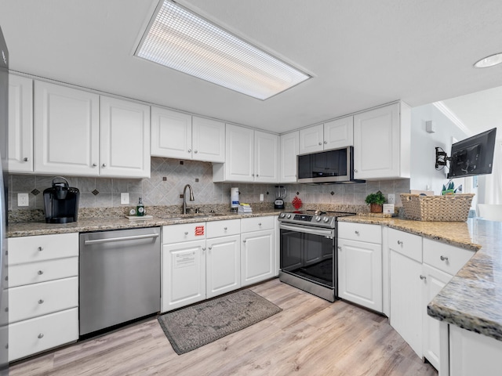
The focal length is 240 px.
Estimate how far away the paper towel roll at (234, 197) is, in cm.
336.5
